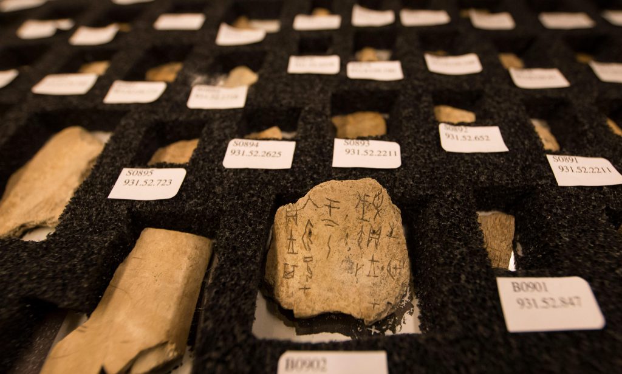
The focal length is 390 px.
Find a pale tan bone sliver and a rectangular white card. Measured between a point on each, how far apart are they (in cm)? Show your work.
Pale tan bone sliver: pixel (339, 252), depth ≈ 12.3 cm
Rectangular white card: pixel (548, 303), depth ≈ 11.2 cm
Offset in the image plane ≈ 6.0 cm
Depth offset = 12.3 - 11.2 = 1.1 cm
Distance = sqrt(offset in the image plane^2 + depth offset^2) = sqrt(6.0^2 + 1.1^2) = 6.1 cm
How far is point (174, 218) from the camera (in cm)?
14.1
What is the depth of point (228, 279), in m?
0.12
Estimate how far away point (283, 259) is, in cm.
12.4
